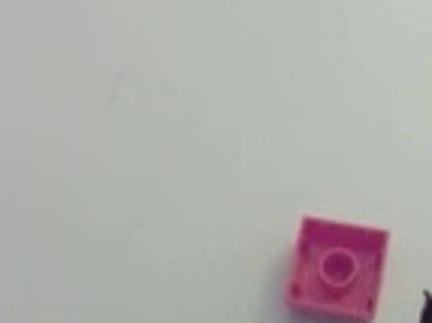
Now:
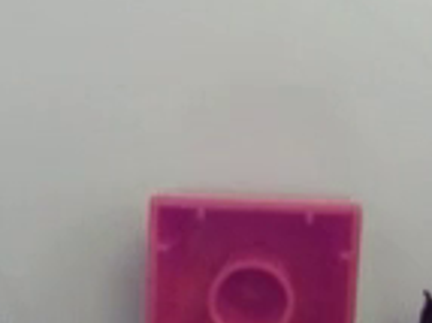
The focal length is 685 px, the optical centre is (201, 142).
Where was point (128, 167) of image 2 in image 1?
[287, 216]
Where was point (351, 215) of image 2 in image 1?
[383, 237]
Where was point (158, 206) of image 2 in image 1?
[306, 222]
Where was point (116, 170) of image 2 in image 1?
[281, 217]
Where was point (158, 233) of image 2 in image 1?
[301, 234]
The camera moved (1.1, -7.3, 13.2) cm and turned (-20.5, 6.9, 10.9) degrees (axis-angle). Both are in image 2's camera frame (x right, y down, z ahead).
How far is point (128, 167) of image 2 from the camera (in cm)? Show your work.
Match in image 1: (287, 216)
Lens distortion: small
With the camera's turn undone = (287, 216) rotated by (20.5, -6.9, -10.9) degrees = (194, -42)
Disparity in y = -42 - 167 = -209 px
Pixels from centre = -42 - 142 = -184 px
Depth = (focal length × move down - pixels from centre × move ahead) / disparity = (685 × (-7.3) - (-184) × 13.2) / (-209) = (-5000.5 - (-2428.8)) / (-209) = -2571.7 / (-209) = 12.3 cm
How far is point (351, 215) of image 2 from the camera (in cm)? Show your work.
Match in image 1: (383, 237)
Lens distortion: too large to triangulate
Depth ≈ 10.8 cm
